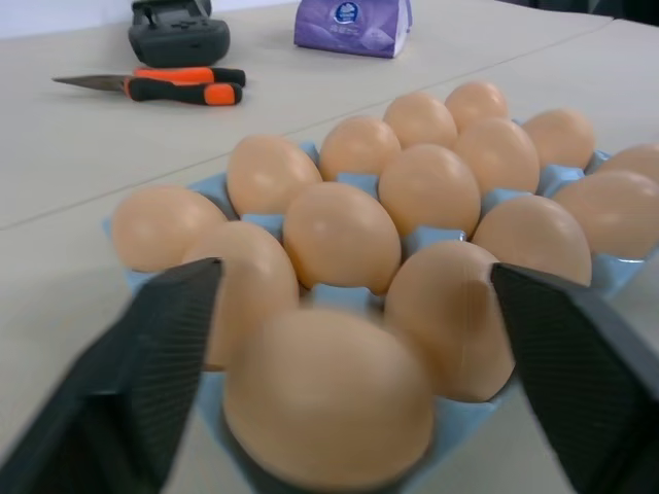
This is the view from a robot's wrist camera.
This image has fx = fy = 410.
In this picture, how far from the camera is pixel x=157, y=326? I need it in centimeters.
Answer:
6.6
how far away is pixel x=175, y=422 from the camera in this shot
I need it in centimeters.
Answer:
7.2
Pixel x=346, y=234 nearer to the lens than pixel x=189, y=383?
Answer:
no
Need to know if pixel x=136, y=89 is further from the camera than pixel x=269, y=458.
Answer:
yes
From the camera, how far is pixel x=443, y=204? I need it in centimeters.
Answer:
15.3
